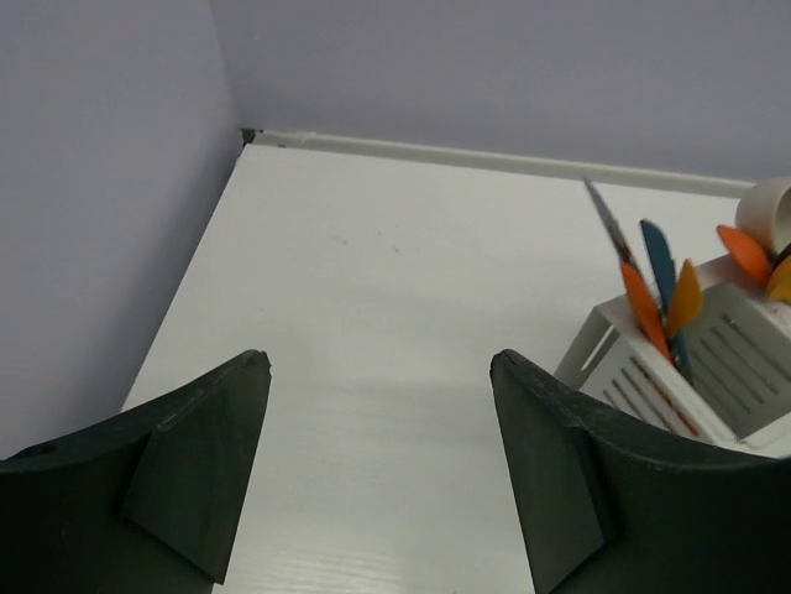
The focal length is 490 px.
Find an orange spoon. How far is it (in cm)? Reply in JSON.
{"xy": [745, 250], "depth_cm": 26.0}
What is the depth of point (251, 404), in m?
0.132
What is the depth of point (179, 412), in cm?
9.2
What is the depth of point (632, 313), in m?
0.258
